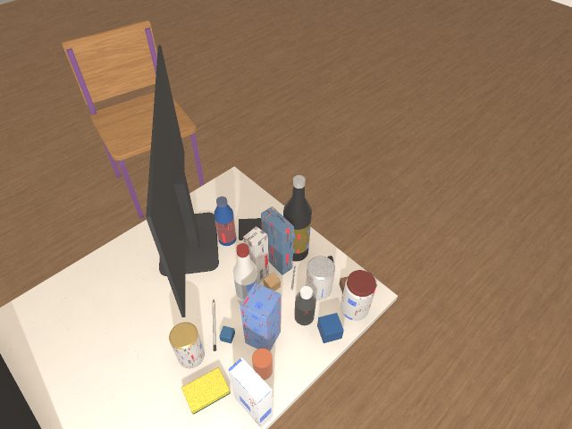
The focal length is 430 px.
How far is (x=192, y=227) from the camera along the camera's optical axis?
121.6 cm

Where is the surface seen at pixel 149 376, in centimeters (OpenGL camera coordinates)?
(-33.0, -39.3, -105.1)

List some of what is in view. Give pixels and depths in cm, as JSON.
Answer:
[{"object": "can", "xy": [320, 276], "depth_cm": 111.2}, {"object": "block", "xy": [227, 334], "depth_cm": 109.1}, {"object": "sponge", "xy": [206, 391], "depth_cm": 100.5}]

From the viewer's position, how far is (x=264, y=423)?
3.211ft

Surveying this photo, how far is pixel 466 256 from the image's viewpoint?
2271mm

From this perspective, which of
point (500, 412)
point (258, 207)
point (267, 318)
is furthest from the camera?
point (500, 412)

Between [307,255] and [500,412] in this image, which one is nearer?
[307,255]

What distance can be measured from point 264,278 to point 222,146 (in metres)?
1.771

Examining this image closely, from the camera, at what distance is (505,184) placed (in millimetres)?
2618

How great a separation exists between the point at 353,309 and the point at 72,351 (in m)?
0.715

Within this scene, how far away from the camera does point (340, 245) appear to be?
7.571ft

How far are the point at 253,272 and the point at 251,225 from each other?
0.998 ft

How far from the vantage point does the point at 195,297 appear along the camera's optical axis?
1.193 m

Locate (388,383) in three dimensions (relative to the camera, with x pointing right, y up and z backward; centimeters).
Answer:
(43.3, -71.7, -183.7)

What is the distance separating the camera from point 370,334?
1980 mm

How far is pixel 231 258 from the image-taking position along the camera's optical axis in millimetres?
1278

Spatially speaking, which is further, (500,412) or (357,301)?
(500,412)

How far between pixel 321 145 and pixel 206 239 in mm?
1681
